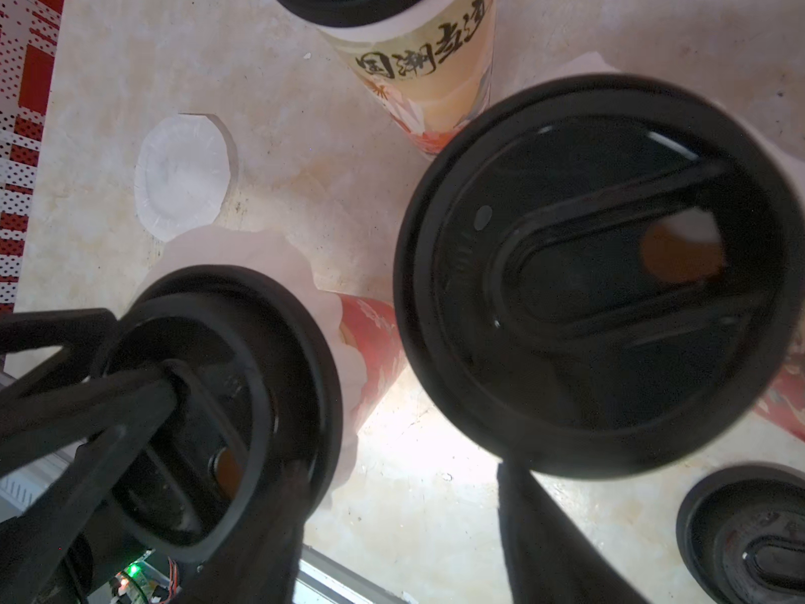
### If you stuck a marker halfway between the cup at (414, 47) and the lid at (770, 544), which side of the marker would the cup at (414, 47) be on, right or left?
left

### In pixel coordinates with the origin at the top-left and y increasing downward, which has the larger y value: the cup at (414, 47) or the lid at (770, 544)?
the lid

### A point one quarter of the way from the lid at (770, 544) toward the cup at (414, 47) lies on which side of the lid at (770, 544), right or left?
left

